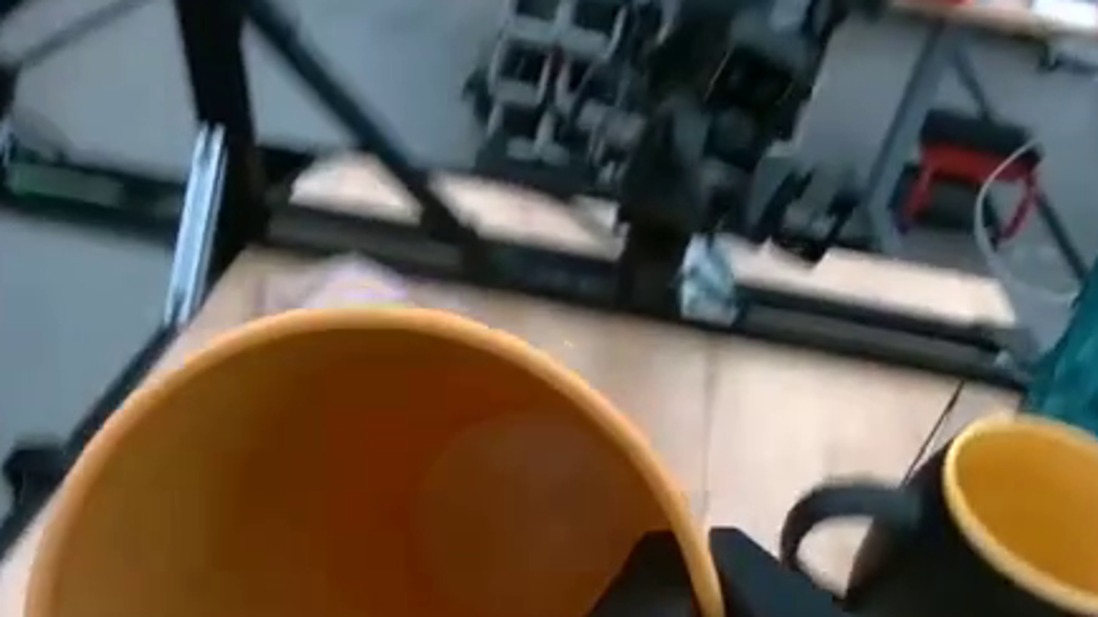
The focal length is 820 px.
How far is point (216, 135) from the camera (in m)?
0.646
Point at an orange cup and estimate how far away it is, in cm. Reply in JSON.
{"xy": [365, 499], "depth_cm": 14.8}
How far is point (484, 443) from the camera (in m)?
0.154
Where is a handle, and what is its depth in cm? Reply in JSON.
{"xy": [881, 504], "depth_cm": 29.3}
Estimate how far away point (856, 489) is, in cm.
29.6
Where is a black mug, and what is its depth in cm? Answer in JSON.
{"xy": [1023, 570], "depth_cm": 26.4}
